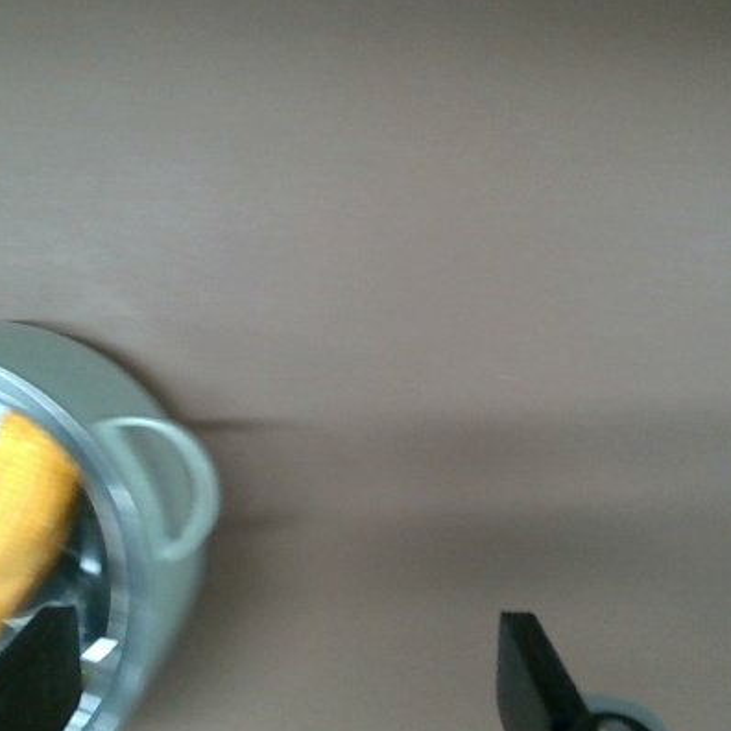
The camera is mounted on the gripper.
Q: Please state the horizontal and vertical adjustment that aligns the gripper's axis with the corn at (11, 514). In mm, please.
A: left: 162mm and down: 42mm
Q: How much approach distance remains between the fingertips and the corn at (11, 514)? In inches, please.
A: 8.3in
